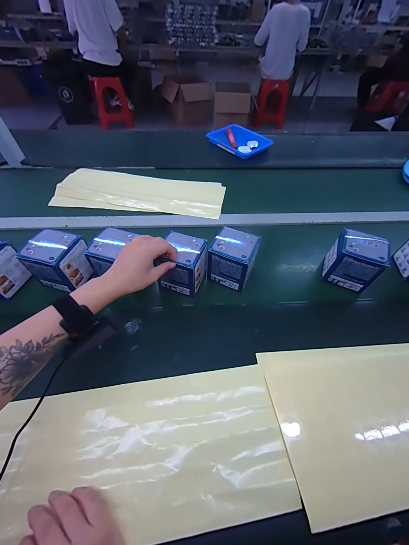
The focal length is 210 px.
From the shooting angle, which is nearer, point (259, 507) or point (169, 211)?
point (259, 507)

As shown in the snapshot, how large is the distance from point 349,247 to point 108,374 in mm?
481

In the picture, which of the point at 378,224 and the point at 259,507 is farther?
the point at 378,224

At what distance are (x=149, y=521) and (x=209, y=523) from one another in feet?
0.226

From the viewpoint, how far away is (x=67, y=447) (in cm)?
31.0

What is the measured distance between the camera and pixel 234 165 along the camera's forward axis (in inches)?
30.37

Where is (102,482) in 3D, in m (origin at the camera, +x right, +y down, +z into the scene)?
(-0.123, 0.255, 0.260)

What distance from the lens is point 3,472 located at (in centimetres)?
26.0

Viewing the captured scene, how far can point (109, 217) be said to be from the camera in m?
0.585

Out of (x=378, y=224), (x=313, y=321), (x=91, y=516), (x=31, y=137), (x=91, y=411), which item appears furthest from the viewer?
(x=31, y=137)

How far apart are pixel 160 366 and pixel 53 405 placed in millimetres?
156

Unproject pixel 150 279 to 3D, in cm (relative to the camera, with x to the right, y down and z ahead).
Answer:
(-8.3, 1.1, 33.1)

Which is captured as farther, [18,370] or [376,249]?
[376,249]

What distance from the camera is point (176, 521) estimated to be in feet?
0.806

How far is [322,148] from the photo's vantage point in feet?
2.944

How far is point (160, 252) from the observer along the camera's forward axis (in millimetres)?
335

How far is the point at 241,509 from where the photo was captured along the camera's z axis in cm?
25.1

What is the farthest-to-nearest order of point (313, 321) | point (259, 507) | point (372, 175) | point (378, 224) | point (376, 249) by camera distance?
point (372, 175) → point (378, 224) → point (313, 321) → point (376, 249) → point (259, 507)

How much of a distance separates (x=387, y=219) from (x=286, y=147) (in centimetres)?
48.6

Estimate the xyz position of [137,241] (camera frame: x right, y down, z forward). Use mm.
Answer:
(-106, -48, 339)

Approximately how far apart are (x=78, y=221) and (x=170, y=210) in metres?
0.246

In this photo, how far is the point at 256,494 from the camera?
0.258 m

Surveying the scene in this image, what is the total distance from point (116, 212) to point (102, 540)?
0.596 metres
